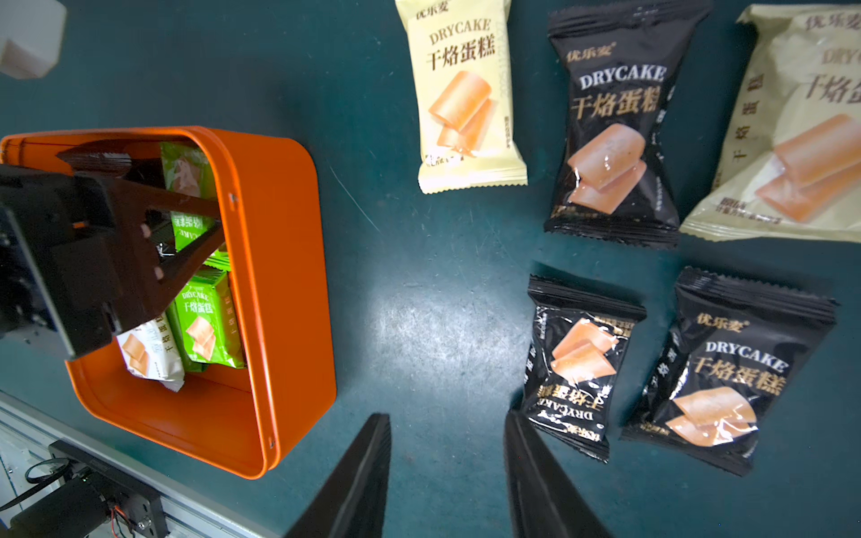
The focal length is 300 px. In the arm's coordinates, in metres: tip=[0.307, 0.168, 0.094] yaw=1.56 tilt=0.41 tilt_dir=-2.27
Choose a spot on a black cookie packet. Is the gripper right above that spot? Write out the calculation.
Black cookie packet: at (581, 323)
Spot straight below the gripper: (492, 327)
Error right in the image ≈ 0.043 m
Error up in the image ≈ 0.014 m
Image right, in the arm's axes = (cos(yaw), sin(yaw)) = (cos(1.56), sin(1.56)) = (0.011, 1.000)
Image up, in the arm's axes = (-sin(yaw), cos(yaw)) = (-1.000, 0.011)
Move = error right × image right + error up × image up = 0.043 × (0.011, 1.000) + 0.014 × (-1.000, 0.011) = (-0.014, 0.043) m
New position = tip + move = (0.307, 0.168) + (-0.014, 0.043) = (0.293, 0.211) m
Distance to move = √((-0.014)² + 0.043²) = 0.045 m
Lined up (within 0.02 m)? 0.045 ≥ 0.02, so no
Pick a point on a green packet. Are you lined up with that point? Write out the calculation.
Green packet: at (204, 301)
Spot straight below the gripper: (492, 327)
Error right in the image ≈ -0.189 m
Error up in the image ≈ 0.004 m
Image right, in the arm's axes = (cos(yaw), sin(yaw)) = (cos(1.56), sin(1.56)) = (0.011, 1.000)
Image up, in the arm's axes = (-sin(yaw), cos(yaw)) = (-1.000, 0.011)
Move = error right × image right + error up × image up = -0.189 × (0.011, 1.000) + 0.004 × (-1.000, 0.011) = (-0.006, -0.189) m
New position = tip + move = (0.307, 0.168) + (-0.006, -0.189) = (0.301, -0.021) m
Distance to move = √((-0.006)² + (-0.189)²) = 0.189 m
Lined up (within 0.02 m)? 0.189 ≥ 0.02, so no
